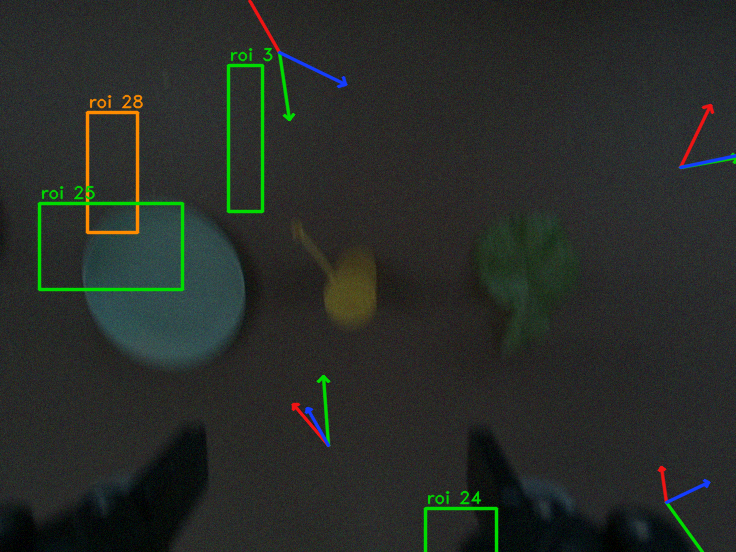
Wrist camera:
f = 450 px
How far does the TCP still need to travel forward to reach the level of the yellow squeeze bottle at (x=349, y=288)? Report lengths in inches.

About 9.2 inches along the axis.

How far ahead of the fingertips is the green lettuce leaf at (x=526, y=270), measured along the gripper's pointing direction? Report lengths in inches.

Roughly 14.3 inches.

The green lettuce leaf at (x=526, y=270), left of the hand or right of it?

Right, that's it.

